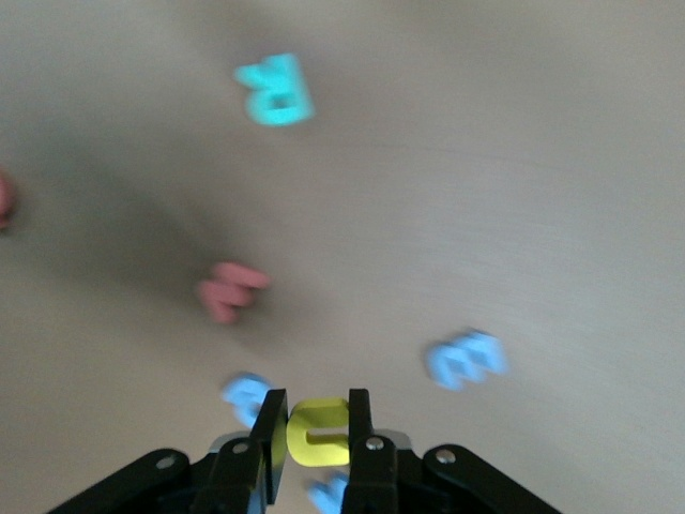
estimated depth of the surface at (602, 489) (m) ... 0.258
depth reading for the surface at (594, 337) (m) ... 0.245
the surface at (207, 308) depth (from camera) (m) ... 0.237
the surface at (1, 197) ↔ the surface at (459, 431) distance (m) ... 0.292
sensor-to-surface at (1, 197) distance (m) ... 0.223
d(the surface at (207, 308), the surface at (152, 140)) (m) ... 0.097
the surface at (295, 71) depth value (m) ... 0.222
